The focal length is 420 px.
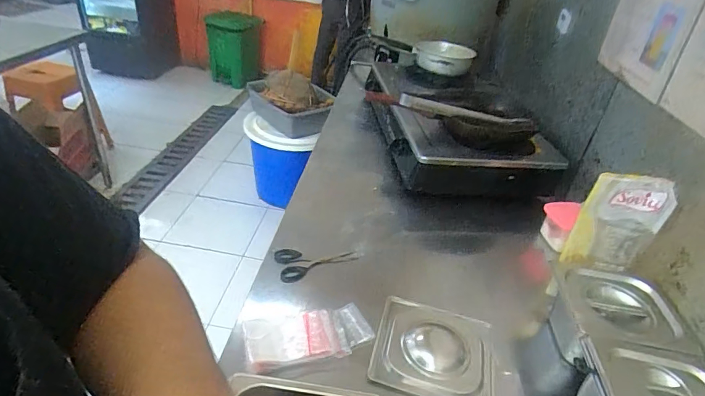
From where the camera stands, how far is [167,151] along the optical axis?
250.1cm

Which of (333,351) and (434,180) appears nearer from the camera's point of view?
(333,351)

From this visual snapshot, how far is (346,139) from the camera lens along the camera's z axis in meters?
1.223

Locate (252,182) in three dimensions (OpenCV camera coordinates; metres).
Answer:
(-0.531, -0.081, 2.252)

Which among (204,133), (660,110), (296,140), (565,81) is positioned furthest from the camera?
(204,133)

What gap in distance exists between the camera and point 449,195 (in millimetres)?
1009

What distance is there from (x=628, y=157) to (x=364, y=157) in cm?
61.1

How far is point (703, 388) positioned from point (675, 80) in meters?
0.504

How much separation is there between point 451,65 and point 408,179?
0.470 meters

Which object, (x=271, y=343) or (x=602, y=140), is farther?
(x=602, y=140)

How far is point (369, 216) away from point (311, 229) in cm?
15.7

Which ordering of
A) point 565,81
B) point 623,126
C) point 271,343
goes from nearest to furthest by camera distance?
1. point 271,343
2. point 623,126
3. point 565,81

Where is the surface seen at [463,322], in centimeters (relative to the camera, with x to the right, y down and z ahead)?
(17.9, 20.1, 68.4)

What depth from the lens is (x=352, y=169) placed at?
1.159 m

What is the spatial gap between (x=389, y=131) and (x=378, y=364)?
70.0 centimetres

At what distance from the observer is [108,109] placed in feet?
8.082

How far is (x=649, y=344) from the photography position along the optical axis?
58.9cm

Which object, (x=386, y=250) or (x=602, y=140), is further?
(x=386, y=250)

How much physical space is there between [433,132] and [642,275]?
55.1cm

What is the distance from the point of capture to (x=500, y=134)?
1010 millimetres

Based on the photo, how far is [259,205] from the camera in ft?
7.001

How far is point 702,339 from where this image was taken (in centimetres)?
57.4

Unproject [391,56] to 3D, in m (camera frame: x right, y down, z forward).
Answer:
(0.137, -0.502, 1.497)
